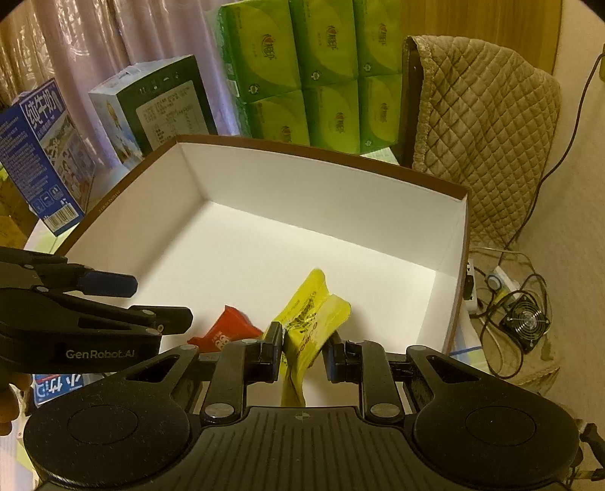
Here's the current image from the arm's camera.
Question: Please determine whether the spot at <197, 54> is closer to the camera than the spot at <419, 322>.
[A] Yes [B] No
Answer: B

Question: From this vantage point, how far off is the spot at <458, 67>?
[A] 20.5 in [B] 14.1 in
Answer: B

Question: What is the distance between the camera and the spot at <177, 445>?
[A] 2.9 in [B] 5.0 in [C] 1.7 in [D] 1.0 in
Answer: C

Question: How far away does the spot at <148, 350> sit from the point where this was shot?
[A] 4.5 in [B] 16.0 in [C] 8.5 in [D] 2.4 in
Answer: A

Question: How far into the scene is the spot at <479, 292>, counting from the camera?
[A] 5.9 in [B] 11.7 in [C] 23.5 in [D] 2.9 in
Answer: C

